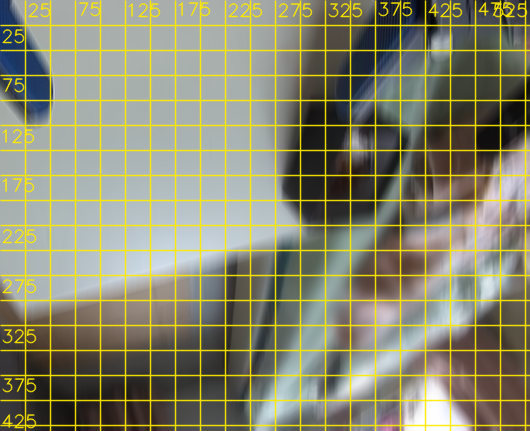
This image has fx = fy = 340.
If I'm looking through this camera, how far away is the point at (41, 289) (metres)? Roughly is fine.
~0.29 meters.
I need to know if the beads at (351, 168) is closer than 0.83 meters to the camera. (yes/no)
Yes.
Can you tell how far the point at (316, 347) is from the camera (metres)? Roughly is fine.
~0.84 meters.
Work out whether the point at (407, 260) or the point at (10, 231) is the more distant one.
The point at (407, 260).
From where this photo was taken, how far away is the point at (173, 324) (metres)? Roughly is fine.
~1.26 meters.
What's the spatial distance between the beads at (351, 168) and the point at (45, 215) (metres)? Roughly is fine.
~0.31 meters.
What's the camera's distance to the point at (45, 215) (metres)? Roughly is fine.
~0.25 meters.
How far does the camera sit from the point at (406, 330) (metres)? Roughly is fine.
~0.92 meters.
